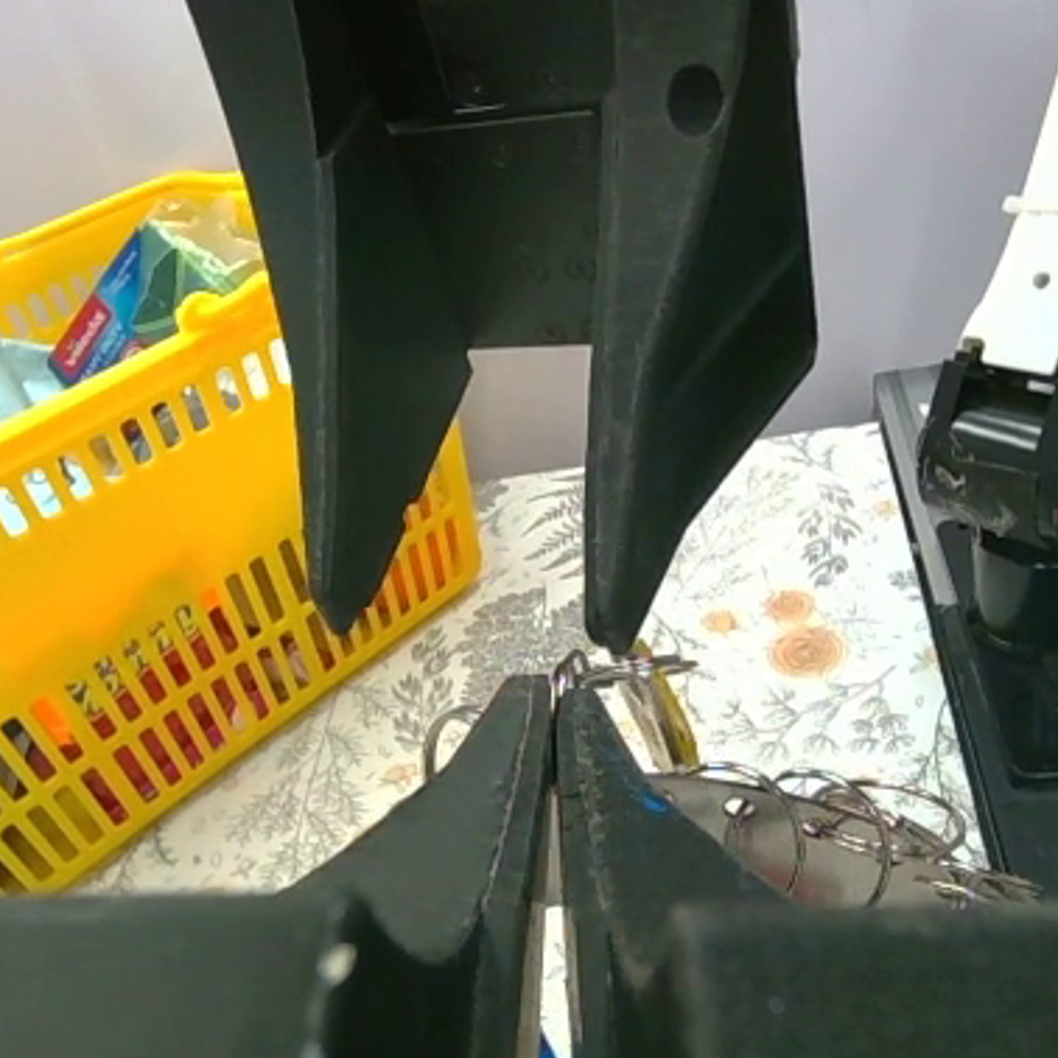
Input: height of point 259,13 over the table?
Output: 36.6 cm
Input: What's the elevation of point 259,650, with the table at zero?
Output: 5.9 cm
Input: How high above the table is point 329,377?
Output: 31.5 cm
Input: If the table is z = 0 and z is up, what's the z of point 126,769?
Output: 4.5 cm
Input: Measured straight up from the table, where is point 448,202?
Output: 32.7 cm
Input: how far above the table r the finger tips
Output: 28.3 cm
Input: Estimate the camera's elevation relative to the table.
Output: 38.0 cm
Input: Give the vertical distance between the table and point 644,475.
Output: 29.8 cm
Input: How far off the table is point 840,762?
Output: 0.0 cm
